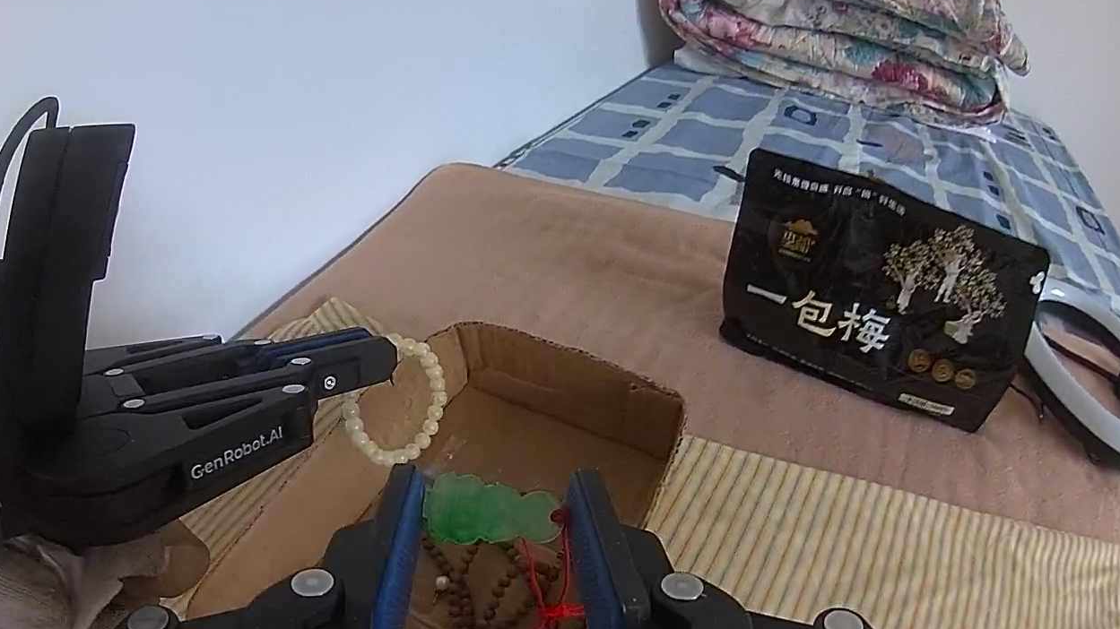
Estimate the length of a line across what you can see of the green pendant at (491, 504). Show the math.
Real span ≈ 1.4 cm
Edge pixels: (489, 543), (493, 483)
Span in the image = √((493 − 489)² + (543 − 483)²) = 60 px
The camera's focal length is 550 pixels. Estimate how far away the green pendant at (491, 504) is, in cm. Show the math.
Distance from the camera = focal length × real span ÷ span in the image = 550 × 1.4 ÷ 60 = 12.8 cm
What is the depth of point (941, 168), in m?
0.60
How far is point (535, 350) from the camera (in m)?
0.34
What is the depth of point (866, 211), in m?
0.29
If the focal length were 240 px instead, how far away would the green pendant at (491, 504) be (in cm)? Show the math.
Distance from the camera = focal length × real span ÷ span in the image = 240 × 1.4 ÷ 60 = 5.6 cm
